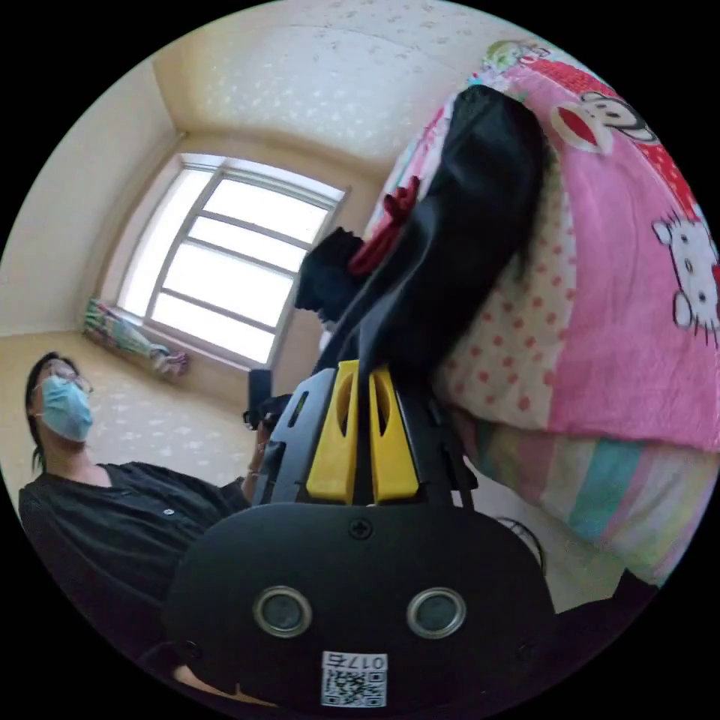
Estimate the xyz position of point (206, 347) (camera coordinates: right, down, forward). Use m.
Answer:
(-1.242, -0.167, 1.411)

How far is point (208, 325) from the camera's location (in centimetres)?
143.2

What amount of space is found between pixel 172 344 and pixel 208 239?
0.957 m

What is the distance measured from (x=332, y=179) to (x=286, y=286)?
1004mm

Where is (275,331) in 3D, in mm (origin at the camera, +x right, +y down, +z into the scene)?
(-677, -293, 1557)

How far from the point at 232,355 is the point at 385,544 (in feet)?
5.834

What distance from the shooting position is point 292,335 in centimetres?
153.7

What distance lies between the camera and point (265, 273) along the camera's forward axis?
1499mm

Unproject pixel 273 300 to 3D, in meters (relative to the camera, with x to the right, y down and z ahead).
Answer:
(-0.710, -0.546, 1.551)

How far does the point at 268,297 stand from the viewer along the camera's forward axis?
5.045 ft

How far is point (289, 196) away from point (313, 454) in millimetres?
2172

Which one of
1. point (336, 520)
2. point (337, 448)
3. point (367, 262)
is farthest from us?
point (367, 262)

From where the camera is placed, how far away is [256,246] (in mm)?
1447

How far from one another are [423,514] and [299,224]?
2012 mm

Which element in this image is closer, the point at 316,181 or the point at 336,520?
the point at 336,520

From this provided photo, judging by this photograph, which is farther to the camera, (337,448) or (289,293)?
(289,293)

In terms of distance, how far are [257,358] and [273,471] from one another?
171.7 centimetres

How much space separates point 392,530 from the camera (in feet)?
0.143

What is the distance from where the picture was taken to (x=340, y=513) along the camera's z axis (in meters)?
0.047

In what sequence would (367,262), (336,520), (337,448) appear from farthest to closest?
(367,262) → (337,448) → (336,520)

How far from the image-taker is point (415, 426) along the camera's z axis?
0.257 ft

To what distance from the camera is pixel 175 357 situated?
1.146 meters
